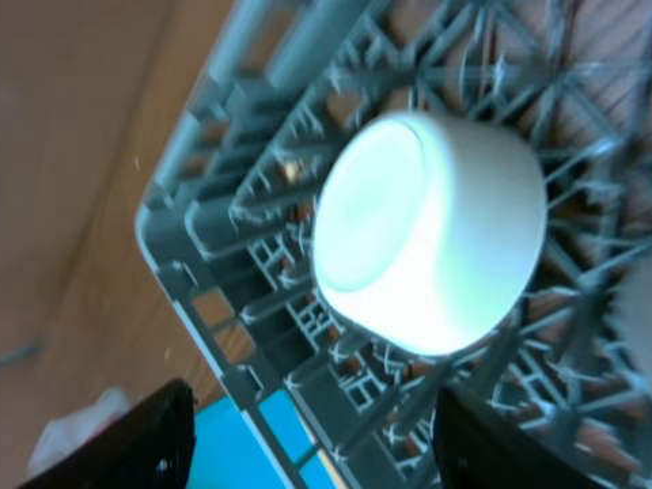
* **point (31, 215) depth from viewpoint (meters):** 0.526
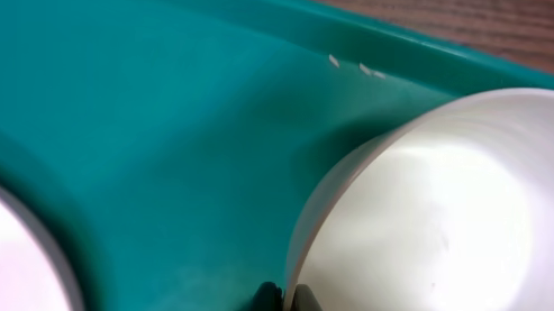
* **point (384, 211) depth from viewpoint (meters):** 0.138
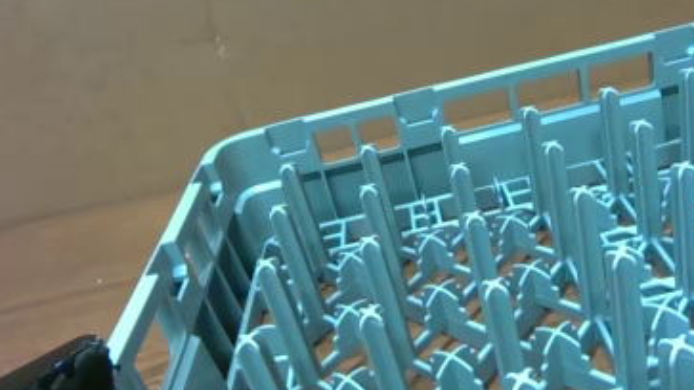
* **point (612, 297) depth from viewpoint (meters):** 0.251
